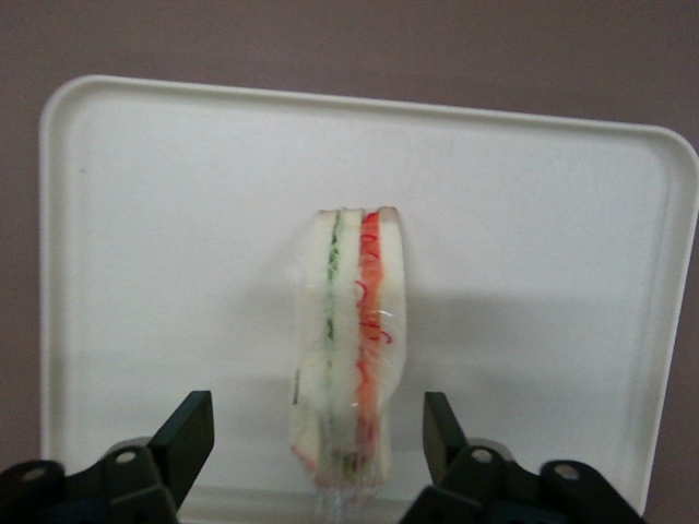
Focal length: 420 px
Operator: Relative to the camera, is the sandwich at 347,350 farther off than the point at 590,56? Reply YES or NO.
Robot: NO.
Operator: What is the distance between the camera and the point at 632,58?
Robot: Around 24.8 cm.
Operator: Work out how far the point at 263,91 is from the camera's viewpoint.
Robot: Around 24.3 cm.
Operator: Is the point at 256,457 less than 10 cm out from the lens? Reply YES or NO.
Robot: NO.
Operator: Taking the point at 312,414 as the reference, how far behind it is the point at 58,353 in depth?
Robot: Around 6.3 cm.
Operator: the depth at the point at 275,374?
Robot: Around 26.5 cm.
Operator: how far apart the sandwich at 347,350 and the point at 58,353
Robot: Around 19.0 cm.
